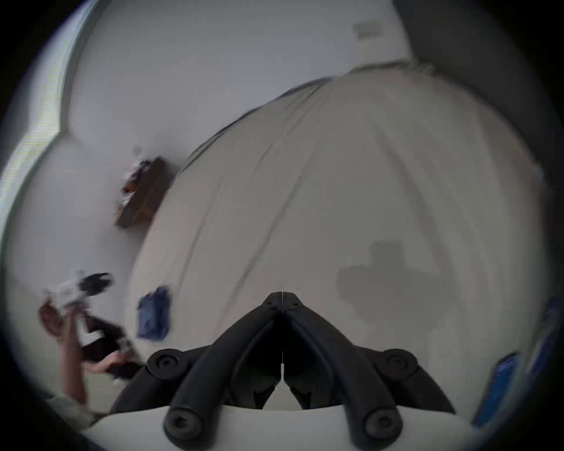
What's the length of the vector from the surface at (x=157, y=200) to the surface at (x=233, y=249)?
A. 812 mm
B. 1472 mm
C. 4831 mm
D. 2667 mm
Answer: B
Depth of the surface at (x=164, y=126) from the viewer?
A. 402 mm
B. 1019 mm
C. 1621 mm
D. 640 mm
Answer: B
Could you check which is nearer to the camera, the surface at (x=235, y=89) or the surface at (x=135, y=221)?
A. the surface at (x=235, y=89)
B. the surface at (x=135, y=221)
Answer: A
Please identify which of the surface at (x=233, y=249) and the surface at (x=157, y=200) is nearest the camera.
A. the surface at (x=233, y=249)
B. the surface at (x=157, y=200)
Answer: A
